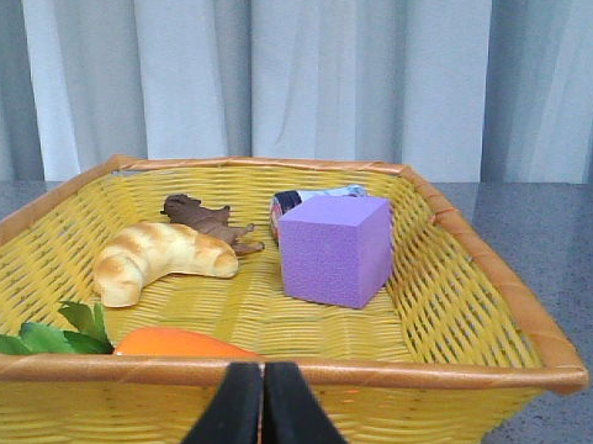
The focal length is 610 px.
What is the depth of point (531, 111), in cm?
67.9
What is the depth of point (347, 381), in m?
0.206
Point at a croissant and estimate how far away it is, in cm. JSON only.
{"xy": [160, 257], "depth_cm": 42.6}
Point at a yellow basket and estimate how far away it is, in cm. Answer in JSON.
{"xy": [167, 411], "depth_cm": 22.0}
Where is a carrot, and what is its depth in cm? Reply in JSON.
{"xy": [179, 342], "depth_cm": 28.3}
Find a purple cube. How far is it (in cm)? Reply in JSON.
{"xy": [333, 249], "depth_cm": 39.1}
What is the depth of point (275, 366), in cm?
10.7
